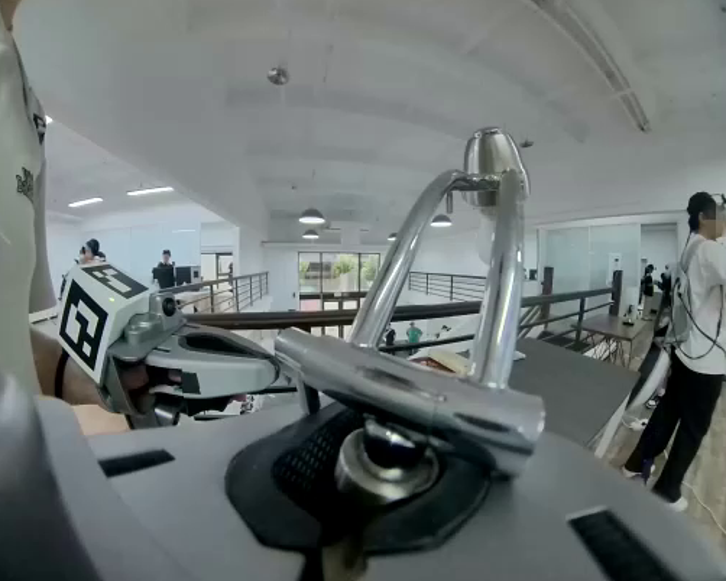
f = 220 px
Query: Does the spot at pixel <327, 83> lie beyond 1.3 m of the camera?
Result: yes
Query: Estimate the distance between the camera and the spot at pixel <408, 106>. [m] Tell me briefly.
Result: Close to 2.61 m.
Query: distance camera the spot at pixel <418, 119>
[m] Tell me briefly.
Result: The camera is 2.90 m from the spot at pixel <418, 119>.
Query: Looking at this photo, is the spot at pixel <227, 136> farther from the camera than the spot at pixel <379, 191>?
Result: no
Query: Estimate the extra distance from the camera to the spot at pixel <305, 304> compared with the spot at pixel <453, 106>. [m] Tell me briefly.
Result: Estimated 4.97 m.
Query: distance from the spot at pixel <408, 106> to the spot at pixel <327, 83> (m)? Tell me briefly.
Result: It comes to 1.23 m.
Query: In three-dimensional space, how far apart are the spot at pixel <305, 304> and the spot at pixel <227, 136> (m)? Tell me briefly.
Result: Just about 5.55 m.
